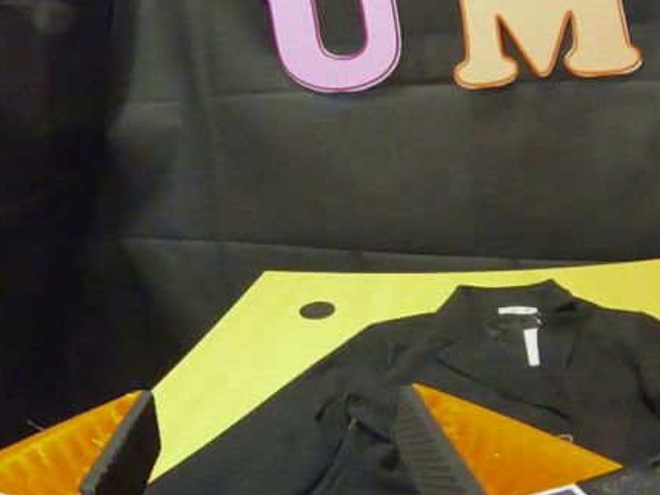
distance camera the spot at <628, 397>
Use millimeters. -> About 410 millimeters.
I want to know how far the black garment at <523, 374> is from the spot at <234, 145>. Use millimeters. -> About 754 millimeters.
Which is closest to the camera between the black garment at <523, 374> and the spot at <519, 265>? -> The black garment at <523, 374>.
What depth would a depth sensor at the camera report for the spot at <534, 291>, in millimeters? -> About 625 millimeters.
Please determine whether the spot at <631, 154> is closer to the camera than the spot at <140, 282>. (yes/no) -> Yes.
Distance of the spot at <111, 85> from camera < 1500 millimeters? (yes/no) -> Yes.
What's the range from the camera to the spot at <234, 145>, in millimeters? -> About 980 millimeters.
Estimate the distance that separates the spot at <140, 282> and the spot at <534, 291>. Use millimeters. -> About 838 millimeters.
